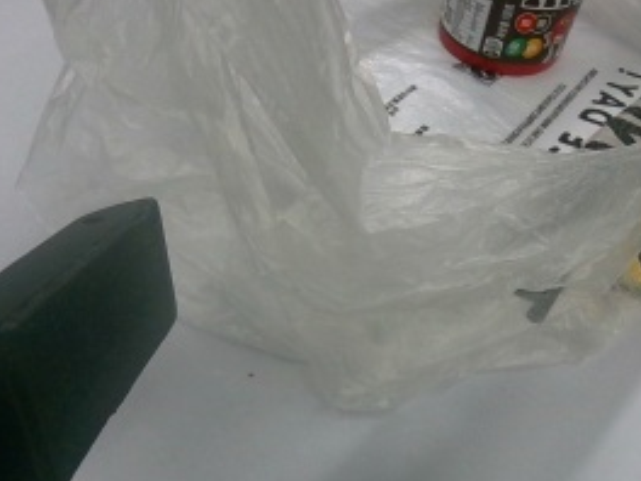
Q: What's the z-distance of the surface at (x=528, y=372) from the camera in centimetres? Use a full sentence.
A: In camera coordinates, the surface at (x=528, y=372) has a depth of 15.5 cm.
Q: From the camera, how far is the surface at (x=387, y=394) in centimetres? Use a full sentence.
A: The z-distance from the camera to the surface at (x=387, y=394) is 15.1 cm.
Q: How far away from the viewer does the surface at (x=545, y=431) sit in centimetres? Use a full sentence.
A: In camera coordinates, the surface at (x=545, y=431) has a depth of 14.5 cm.
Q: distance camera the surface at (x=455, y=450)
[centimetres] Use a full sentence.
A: Looking through the camera, the surface at (x=455, y=450) is about 14.3 cm away.
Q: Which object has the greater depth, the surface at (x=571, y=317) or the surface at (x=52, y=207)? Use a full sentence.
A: Of the two, the surface at (x=571, y=317) and the surface at (x=52, y=207), the farther is the surface at (x=52, y=207).
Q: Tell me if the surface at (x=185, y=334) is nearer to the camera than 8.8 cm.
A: No.
